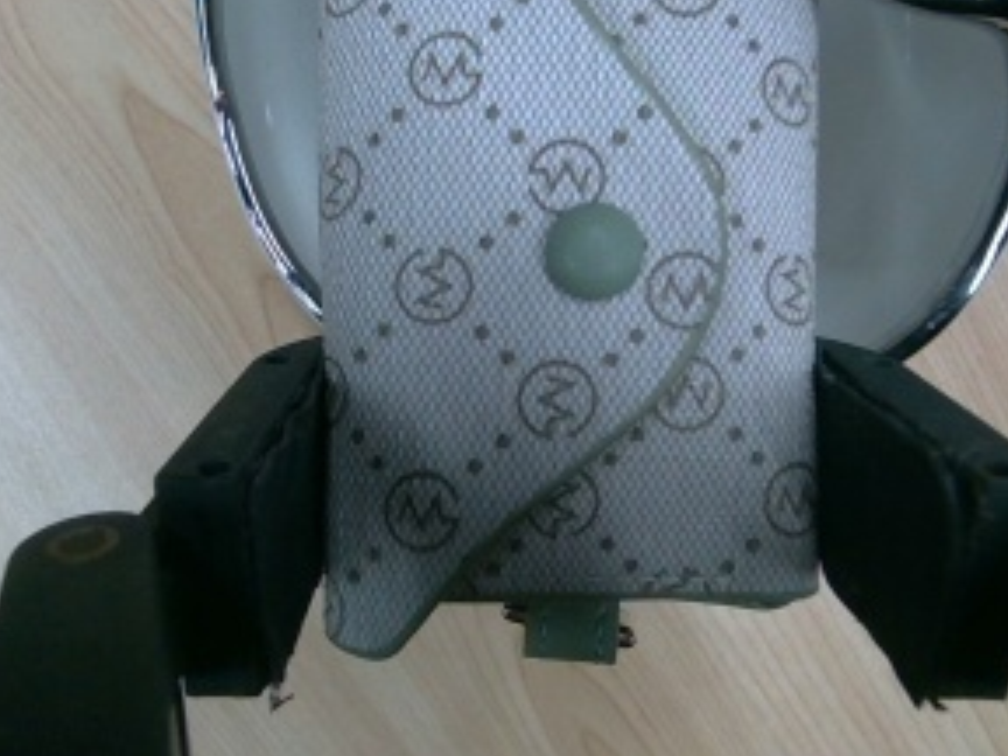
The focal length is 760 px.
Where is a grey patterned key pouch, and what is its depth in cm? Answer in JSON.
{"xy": [568, 152], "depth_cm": 7.4}
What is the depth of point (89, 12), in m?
0.186
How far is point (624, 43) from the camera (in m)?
0.075
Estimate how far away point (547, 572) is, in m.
0.075
